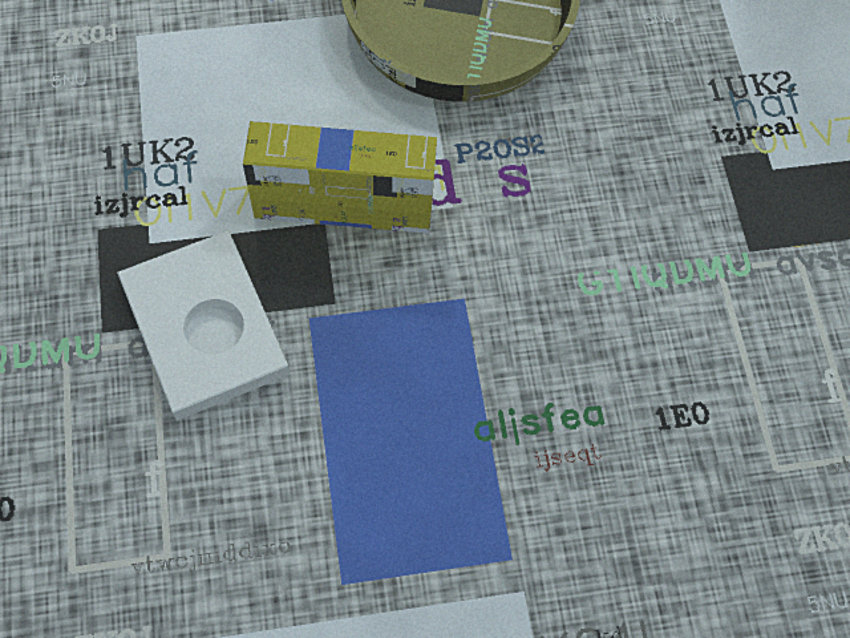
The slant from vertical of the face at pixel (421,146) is 90°.
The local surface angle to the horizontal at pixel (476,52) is 0°.
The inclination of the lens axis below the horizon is 66°.
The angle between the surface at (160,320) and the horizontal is 0°.
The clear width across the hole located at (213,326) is 1 in.
